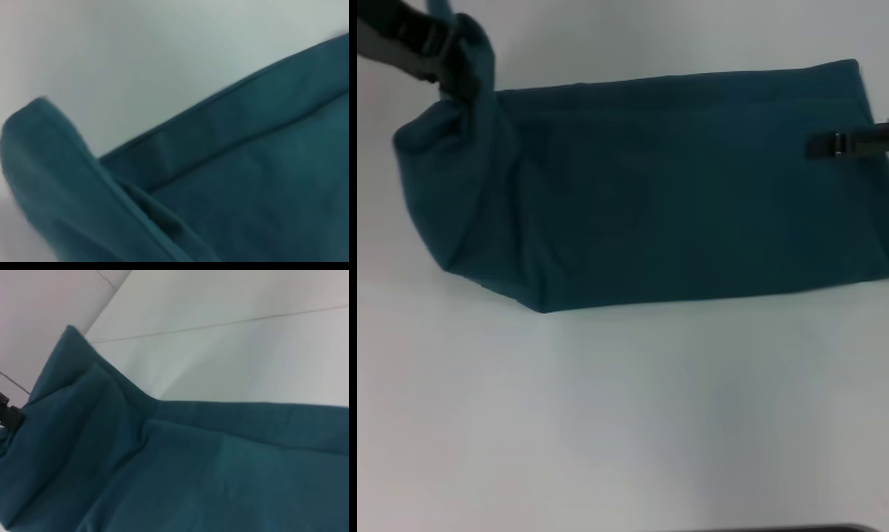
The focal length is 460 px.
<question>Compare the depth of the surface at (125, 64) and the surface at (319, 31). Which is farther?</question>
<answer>The surface at (319, 31).</answer>
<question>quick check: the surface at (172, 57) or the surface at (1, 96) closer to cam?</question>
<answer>The surface at (1, 96) is nearer the lens.</answer>
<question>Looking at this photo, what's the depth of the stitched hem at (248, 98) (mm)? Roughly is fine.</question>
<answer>Close to 402 mm.</answer>
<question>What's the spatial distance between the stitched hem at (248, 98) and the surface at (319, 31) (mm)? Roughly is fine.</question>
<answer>134 mm or so.</answer>
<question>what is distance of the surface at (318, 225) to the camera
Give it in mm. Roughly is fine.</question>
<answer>Looks like 367 mm.</answer>
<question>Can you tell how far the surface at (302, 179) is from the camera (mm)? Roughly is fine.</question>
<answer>Close to 380 mm.</answer>
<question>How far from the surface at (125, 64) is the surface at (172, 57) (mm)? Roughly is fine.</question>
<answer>It's about 44 mm.</answer>
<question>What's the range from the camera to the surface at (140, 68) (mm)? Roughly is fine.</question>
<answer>Depth: 381 mm.</answer>
